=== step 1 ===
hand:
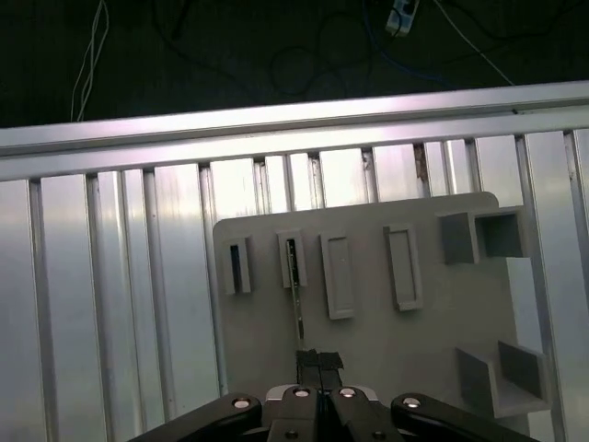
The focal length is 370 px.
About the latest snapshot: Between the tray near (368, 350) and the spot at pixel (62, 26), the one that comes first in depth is the tray near (368, 350).
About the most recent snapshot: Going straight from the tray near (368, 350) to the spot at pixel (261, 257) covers 3.9 in.
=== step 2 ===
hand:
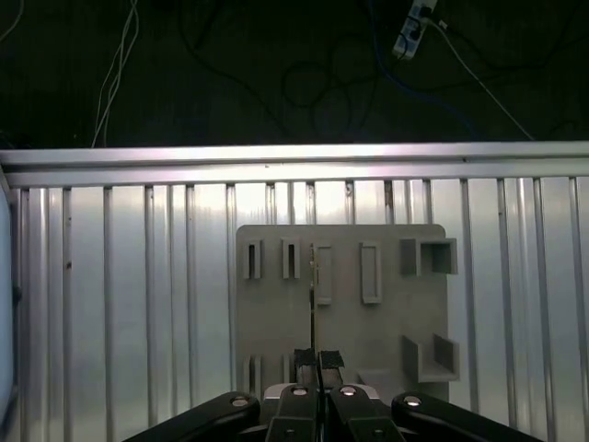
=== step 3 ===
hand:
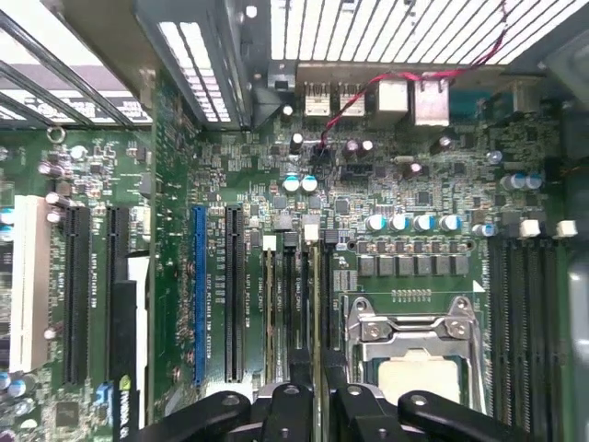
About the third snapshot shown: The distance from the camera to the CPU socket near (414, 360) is 7.5 in.
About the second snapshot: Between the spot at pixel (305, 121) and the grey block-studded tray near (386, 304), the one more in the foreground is the grey block-studded tray near (386, 304).
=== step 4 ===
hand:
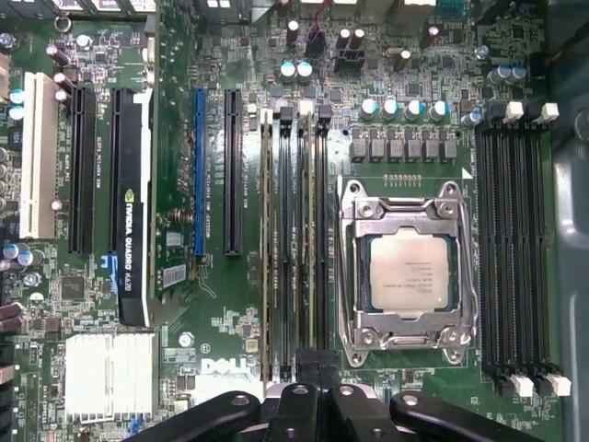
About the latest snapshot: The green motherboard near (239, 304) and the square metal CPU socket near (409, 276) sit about 3.7 in from each other.
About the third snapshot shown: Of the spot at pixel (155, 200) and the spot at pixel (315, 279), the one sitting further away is the spot at pixel (315, 279).
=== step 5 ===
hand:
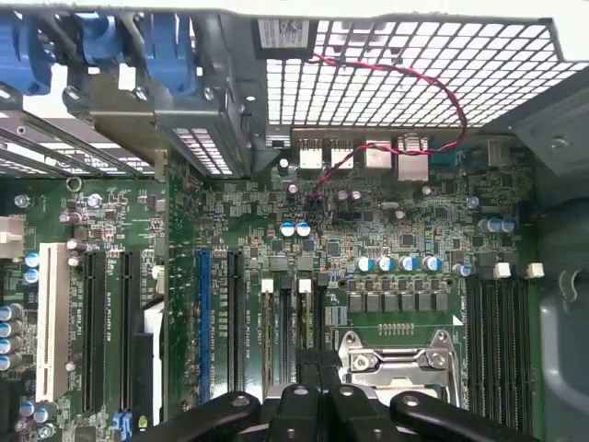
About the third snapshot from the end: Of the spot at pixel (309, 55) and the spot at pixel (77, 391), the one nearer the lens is the spot at pixel (309, 55).
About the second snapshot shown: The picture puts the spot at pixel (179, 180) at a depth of 14.2 in.
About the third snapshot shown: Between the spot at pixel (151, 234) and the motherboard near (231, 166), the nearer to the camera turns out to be the spot at pixel (151, 234).
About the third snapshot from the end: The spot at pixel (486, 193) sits 8.0 in from the camera.
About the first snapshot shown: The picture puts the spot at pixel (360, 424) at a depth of 3.8 in.
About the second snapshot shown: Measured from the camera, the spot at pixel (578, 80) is 50.4 in away.
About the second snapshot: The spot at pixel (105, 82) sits 46.7 in from the camera.
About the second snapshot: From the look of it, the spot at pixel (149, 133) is 46.4 in from the camera.
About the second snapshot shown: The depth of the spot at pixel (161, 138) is 46.4 in.
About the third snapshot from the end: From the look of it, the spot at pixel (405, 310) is 7.8 in from the camera.
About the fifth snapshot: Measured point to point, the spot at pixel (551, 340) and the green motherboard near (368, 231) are 5.1 in apart.
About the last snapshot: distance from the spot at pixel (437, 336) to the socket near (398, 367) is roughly 1.2 in
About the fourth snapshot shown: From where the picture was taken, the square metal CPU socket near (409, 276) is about 7.8 in away.
